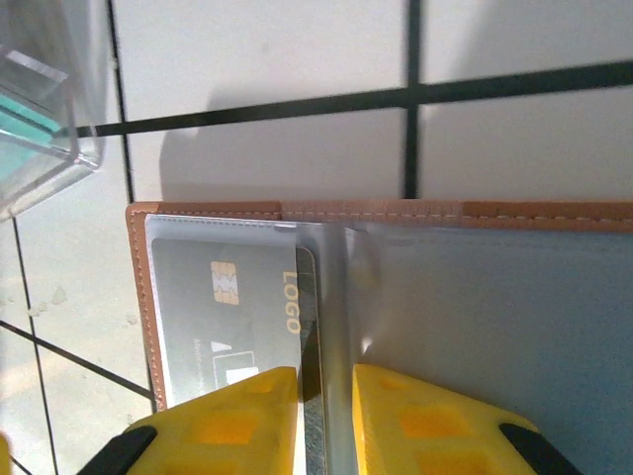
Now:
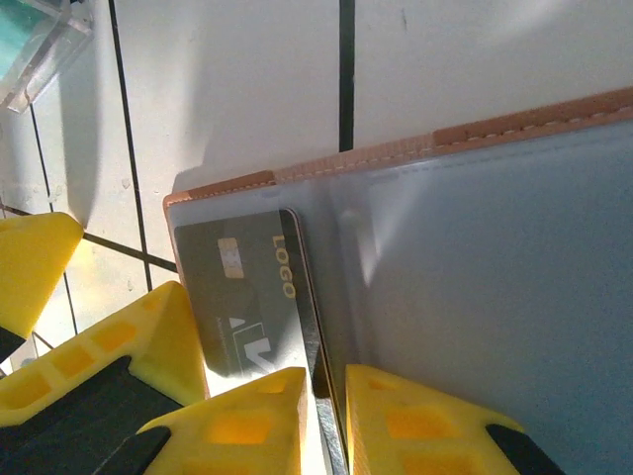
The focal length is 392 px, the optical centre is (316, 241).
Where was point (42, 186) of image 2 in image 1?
[20, 297]
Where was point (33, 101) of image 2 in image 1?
[17, 215]
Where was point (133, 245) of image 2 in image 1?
[136, 381]
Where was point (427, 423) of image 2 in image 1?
on the gripper
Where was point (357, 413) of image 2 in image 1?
on the gripper
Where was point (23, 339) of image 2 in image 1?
out of view
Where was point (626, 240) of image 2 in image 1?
out of view
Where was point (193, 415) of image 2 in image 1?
on the gripper
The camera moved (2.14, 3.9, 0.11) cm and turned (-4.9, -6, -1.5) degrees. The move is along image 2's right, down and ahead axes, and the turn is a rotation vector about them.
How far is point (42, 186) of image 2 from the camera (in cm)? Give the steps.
Same point in image 1: (20, 297)
Lens distortion: small
With the camera's turn undone = (20, 297) rotated by (4.9, 6, 1.5) degrees = (81, 254)
Shift in y = 254 - 186 = 68 px
Pixels from centre = 254 - 241 = 13 px
Depth = (focal length * move down - pixels from centre * move ahead) / shift = (392 * 3.9 - 13 * 0.11) / 68 = (1528.8 - 1.43) / 68 = 1527.37 / 68 = 22.5 cm
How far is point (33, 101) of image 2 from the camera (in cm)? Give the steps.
Same point in image 1: (17, 215)
Lens distortion: small
With the camera's turn undone = (17, 215) rotated by (4.9, 6, 1.5) degrees = (76, 177)
Shift in y = 177 - 101 = 76 px
Pixels from centre = 177 - 241 = -64 px
Depth = (focal length * move down - pixels from centre * move ahead) / shift = (392 * 3.9 - (-64) * 0.11) / 76 = (1528.8 - (-7.04)) / 76 = 1535.84 / 76 = 20.2 cm
